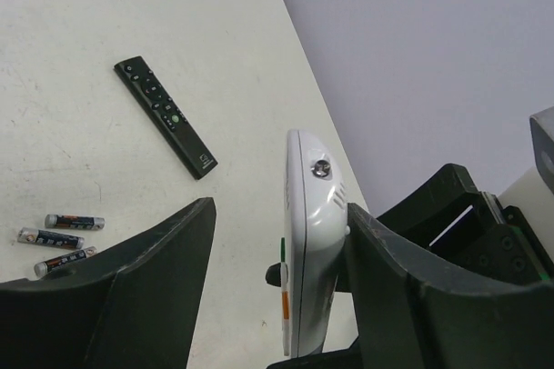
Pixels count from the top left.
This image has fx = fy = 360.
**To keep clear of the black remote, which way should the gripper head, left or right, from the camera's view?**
Right

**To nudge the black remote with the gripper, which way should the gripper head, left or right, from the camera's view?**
Left

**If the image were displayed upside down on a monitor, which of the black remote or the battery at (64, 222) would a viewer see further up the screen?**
The battery

